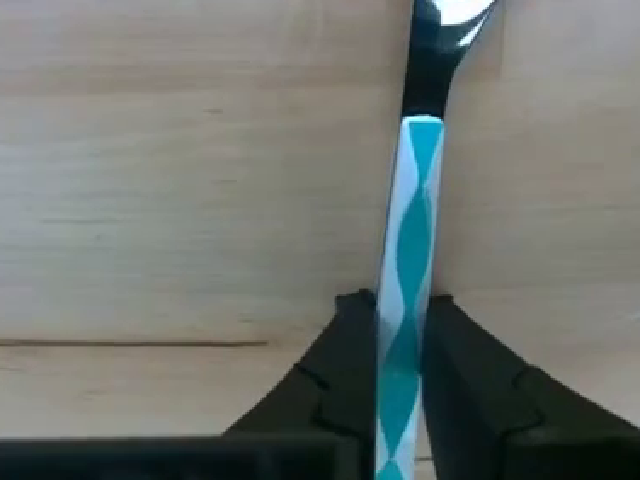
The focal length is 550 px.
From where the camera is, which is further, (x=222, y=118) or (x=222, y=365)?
(x=222, y=365)

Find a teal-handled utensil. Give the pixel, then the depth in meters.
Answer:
(409, 220), 0.090 meters

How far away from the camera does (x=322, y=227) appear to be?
0.329ft

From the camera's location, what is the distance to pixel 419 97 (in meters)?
0.083

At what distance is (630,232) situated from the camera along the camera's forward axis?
96 mm

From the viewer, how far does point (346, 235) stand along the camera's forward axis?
0.101 m

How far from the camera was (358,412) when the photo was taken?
0.208 feet

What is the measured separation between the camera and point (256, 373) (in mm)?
118

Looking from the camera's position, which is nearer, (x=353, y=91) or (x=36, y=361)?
(x=353, y=91)

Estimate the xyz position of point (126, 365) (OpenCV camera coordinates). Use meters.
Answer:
(-0.040, 0.026, 0.119)

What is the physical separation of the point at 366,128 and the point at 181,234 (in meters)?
0.039

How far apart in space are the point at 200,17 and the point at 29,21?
2.6 cm

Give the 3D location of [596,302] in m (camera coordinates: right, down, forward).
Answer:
(0.053, 0.012, 0.103)

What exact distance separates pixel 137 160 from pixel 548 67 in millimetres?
70

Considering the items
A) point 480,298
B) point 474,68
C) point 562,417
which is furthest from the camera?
point 480,298

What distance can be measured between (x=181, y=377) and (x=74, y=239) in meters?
0.036

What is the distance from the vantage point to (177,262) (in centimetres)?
10.6

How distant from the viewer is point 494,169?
0.301 feet
